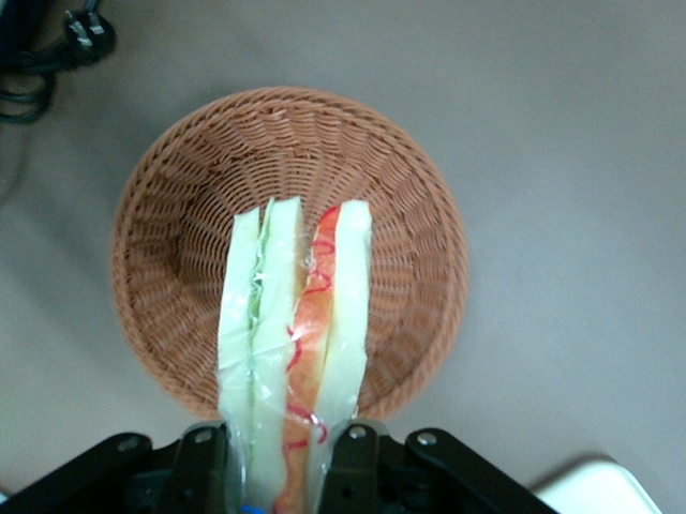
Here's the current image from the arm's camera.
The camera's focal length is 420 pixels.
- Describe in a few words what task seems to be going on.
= Moving a wrapped sandwich into or out of a basket
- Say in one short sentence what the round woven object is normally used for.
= It is normally used for holding or serving items such as bread or fruit.
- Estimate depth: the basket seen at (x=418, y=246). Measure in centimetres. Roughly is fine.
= 36
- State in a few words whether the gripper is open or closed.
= Partly closed, around an item
